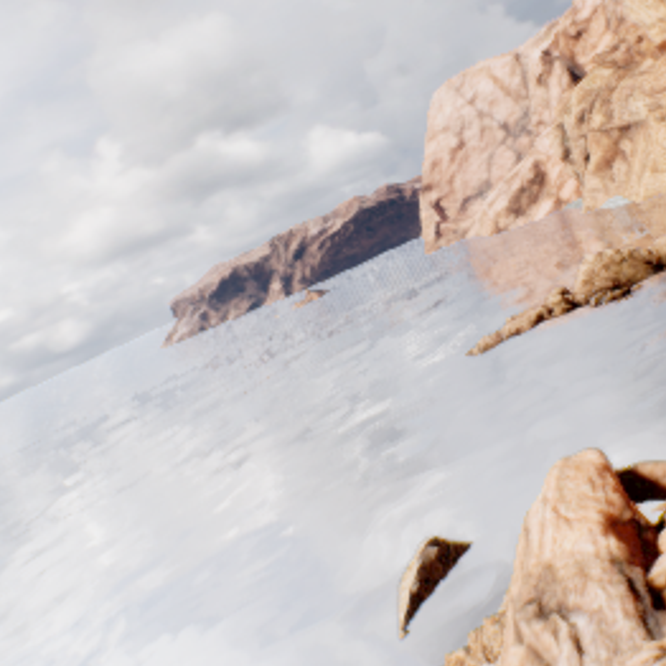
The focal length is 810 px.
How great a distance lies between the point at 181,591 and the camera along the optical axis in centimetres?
3684

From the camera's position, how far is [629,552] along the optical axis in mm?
11760

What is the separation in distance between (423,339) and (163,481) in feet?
72.0

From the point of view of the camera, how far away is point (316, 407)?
5956cm

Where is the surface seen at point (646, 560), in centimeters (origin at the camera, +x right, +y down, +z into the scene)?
(458, 320, 1188)

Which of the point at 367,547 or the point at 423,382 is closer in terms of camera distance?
the point at 367,547

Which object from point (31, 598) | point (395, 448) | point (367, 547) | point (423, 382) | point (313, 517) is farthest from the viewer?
point (423, 382)

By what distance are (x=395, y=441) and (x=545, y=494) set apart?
29.6 meters

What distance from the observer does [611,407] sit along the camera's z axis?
106 feet

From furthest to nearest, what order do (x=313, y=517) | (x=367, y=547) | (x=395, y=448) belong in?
(x=395, y=448), (x=313, y=517), (x=367, y=547)

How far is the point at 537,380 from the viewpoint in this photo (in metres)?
40.5

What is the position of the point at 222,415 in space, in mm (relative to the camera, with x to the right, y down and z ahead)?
(-9469, 6841, 76199)

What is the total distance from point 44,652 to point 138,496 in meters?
21.6

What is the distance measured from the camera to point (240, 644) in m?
29.0

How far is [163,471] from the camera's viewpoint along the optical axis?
64035 millimetres

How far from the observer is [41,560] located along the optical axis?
5509cm

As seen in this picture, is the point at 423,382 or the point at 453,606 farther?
the point at 423,382

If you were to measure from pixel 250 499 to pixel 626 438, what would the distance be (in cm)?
2255

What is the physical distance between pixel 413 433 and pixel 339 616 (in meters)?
16.0

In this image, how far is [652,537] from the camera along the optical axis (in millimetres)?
12217

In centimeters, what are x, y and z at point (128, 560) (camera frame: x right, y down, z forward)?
(-1025, 1133, 4545)

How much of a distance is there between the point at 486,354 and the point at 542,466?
2075 cm

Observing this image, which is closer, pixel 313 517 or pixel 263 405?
pixel 313 517
